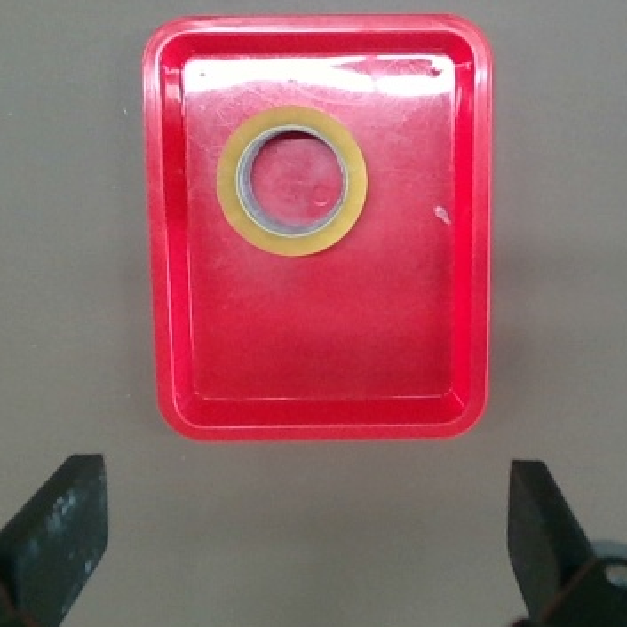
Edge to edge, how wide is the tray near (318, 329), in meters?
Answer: Probably around 0.265 m.
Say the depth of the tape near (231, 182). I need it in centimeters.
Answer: It's roughly 51.0 cm from the lens.
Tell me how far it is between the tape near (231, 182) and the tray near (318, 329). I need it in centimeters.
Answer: Around 14.7 cm, point to point.
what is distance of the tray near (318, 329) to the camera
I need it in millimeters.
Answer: 572 mm from the camera.
